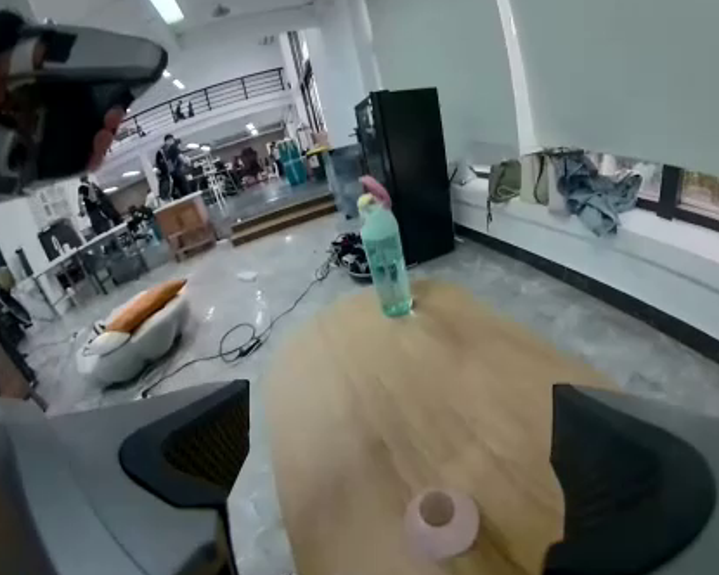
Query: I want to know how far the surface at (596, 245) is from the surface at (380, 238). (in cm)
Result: They're about 105.7 cm apart.
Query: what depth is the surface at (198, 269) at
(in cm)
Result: The camera is 284.3 cm from the surface at (198, 269).
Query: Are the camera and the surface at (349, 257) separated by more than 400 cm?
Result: No
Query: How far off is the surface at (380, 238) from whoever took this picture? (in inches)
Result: Close to 19.0 in.
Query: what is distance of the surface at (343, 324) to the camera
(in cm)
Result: Somewhere near 62.7 cm.
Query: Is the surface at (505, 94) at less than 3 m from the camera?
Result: Yes
